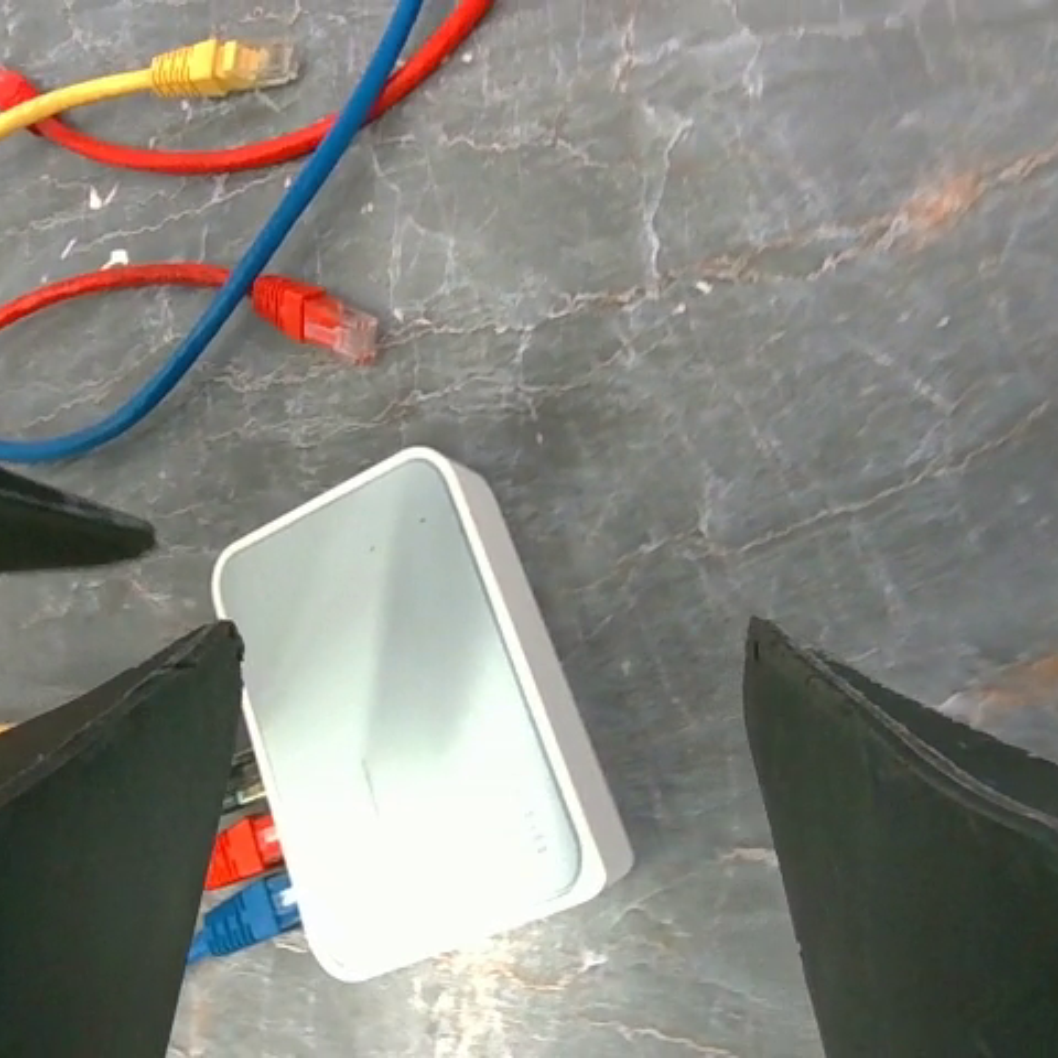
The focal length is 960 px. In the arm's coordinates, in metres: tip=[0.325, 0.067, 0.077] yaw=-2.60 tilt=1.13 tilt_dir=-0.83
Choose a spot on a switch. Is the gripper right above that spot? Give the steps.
Switch: pixel (417, 706)
Going straight down, the gripper lands at: (611, 667)
Gap right in the picture: about -0.037 m
Gap up in the picture: about -0.008 m
Picture right, in the arm's axes = (cos(yaw), sin(yaw)) = (cos(-2.60), sin(-2.60)) = (-0.857, -0.516)
Picture up, in the arm's axes = (-sin(yaw), cos(yaw)) = (0.516, -0.857)
Move = gap right * picture right + gap up * picture up = -0.037 * (-0.857, -0.516) + (-0.008) * (0.516, -0.857) = (0.028, 0.026) m
Goal = tip + move = (0.325, 0.067) + (0.028, 0.026) = (0.353, 0.093) m
Distance to move = sqrt(0.028^2 + 0.026^2) = 0.038 m
Lined up (within 0.02 m)? 0.038 >= 0.02, so no
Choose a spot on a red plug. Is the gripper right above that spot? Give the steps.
Red plug: pixel (305, 316)
Going straight down, the gripper lands at: (611, 667)
Gap right in the picture: about -0.078 m
Gap up in the picture: about 0.094 m
Picture right, in the arm's axes = (cos(yaw), sin(yaw)) = (cos(-2.60), sin(-2.60)) = (-0.857, -0.516)
Picture up, in the arm's axes = (-sin(yaw), cos(yaw)) = (0.516, -0.857)
Move = gap right * picture right + gap up * picture up = -0.078 * (-0.857, -0.516) + 0.094 * (0.516, -0.857) = (0.115, -0.040) m
Goal = tip + move = (0.325, 0.067) + (0.115, -0.040) = (0.440, 0.027) m
Distance to move = sqrt(0.115^2 + (-0.040)^2) = 0.122 m
Lined up (within 0.02 m)? 0.122 >= 0.02, so no
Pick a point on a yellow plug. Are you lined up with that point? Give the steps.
Yellow plug: pixel (217, 62)
Going straight down, the gripper lands at: (611, 667)
Gap right in the picture: about -0.108 m
Gap up in the picture: about 0.175 m
Picture right, in the arm's axes = (cos(yaw), sin(yaw)) = (cos(-2.60), sin(-2.60)) = (-0.857, -0.516)
Picture up, in the arm's axes = (-sin(yaw), cos(yaw)) = (0.516, -0.857)
Move = gap right * picture right + gap up * picture up = -0.108 * (-0.857, -0.516) + 0.175 * (0.516, -0.857) = (0.183, -0.094) m
Goal = tip + move = (0.325, 0.067) + (0.183, -0.094) = (0.508, -0.027) m
Distance to move = sqrt(0.183^2 + (-0.094)^2) = 0.206 m
Lined up (within 0.02 m)? 0.206 >= 0.02, so no
